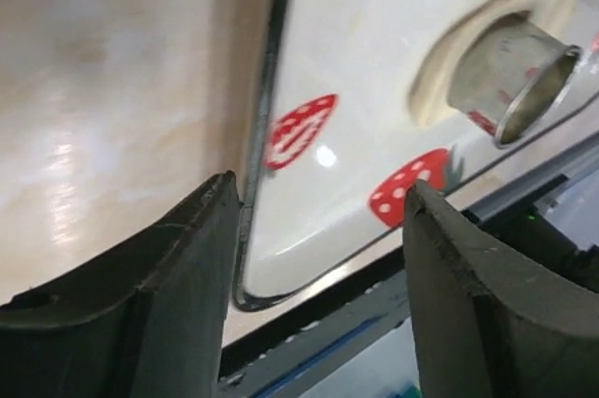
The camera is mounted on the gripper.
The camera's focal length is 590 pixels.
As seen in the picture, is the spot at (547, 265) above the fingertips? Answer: no
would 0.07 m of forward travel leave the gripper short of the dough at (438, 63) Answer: yes
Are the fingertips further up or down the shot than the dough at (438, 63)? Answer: down
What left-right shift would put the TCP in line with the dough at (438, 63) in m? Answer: 0.054 m to the right
